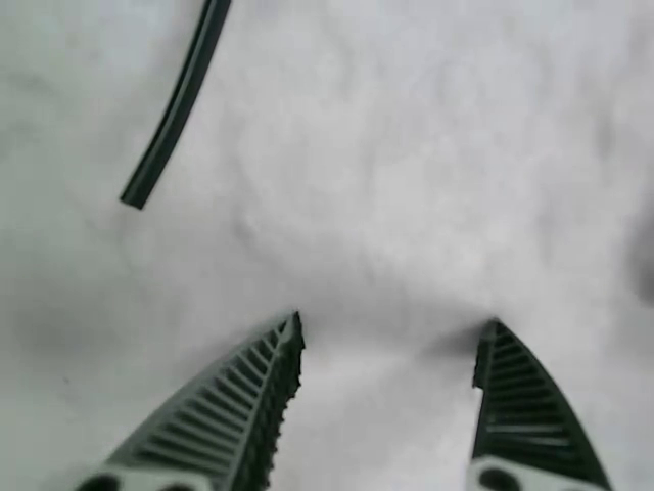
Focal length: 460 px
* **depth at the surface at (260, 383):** 102 millimeters.
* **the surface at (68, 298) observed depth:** 130 millimeters.
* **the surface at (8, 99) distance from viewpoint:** 115 millimeters.
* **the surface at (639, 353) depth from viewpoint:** 125 millimeters.
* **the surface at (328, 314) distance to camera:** 127 millimeters.
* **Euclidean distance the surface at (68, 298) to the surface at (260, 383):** 66 millimeters.
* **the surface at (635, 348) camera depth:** 124 millimeters.
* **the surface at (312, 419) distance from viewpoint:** 137 millimeters.
